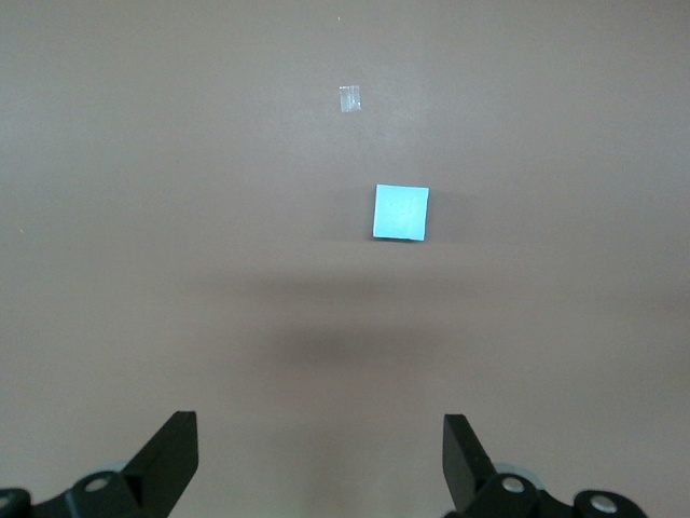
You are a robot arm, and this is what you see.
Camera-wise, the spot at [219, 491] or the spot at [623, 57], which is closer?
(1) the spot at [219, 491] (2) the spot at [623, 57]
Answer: 2
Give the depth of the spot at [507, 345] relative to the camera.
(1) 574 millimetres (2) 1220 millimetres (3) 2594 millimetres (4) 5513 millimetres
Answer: 1
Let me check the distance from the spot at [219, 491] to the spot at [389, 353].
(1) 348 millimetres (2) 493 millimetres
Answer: 1
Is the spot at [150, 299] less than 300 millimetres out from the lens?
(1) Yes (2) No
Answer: 2
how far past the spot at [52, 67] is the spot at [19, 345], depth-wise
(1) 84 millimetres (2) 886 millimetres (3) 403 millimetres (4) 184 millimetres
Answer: 1
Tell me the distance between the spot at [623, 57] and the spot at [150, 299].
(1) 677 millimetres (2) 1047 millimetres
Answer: 1
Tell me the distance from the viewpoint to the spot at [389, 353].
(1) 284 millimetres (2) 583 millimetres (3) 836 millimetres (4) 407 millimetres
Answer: 2
